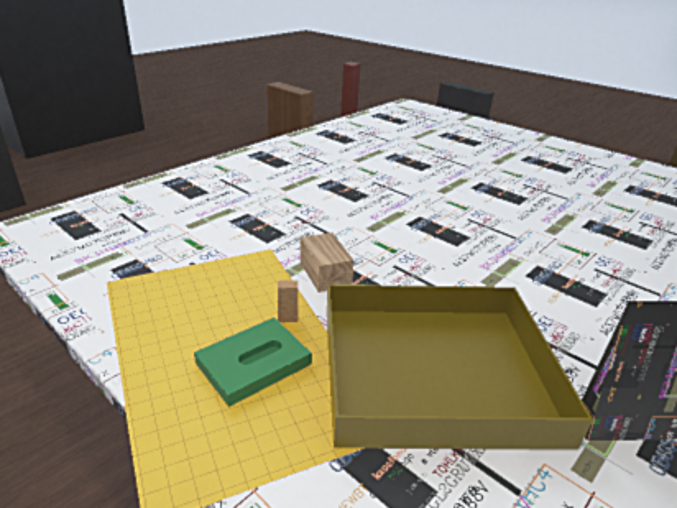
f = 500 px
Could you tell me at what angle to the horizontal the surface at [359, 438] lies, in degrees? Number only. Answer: 90
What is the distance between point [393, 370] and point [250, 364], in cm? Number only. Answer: 16.6
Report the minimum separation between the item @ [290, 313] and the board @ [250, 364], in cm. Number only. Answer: 1.1
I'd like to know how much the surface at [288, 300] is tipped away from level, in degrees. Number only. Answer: 90
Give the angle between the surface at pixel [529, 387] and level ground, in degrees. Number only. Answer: 0
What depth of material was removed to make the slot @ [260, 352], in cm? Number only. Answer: 1.1
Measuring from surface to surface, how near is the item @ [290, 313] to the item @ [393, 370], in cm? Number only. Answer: 3.8
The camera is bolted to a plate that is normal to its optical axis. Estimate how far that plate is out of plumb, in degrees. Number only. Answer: 32
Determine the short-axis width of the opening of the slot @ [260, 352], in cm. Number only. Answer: 1.9
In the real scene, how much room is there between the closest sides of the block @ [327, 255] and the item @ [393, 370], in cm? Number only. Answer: 4.4
